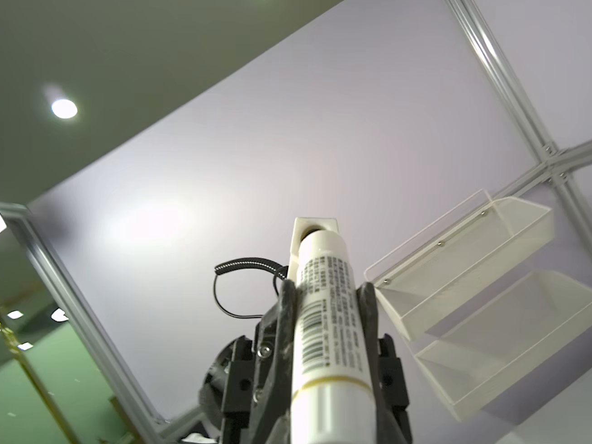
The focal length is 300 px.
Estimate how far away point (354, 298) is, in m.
0.119
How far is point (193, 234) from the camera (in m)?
0.676
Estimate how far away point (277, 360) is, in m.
0.119
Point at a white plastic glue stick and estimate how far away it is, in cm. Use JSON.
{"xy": [332, 392], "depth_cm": 8.5}
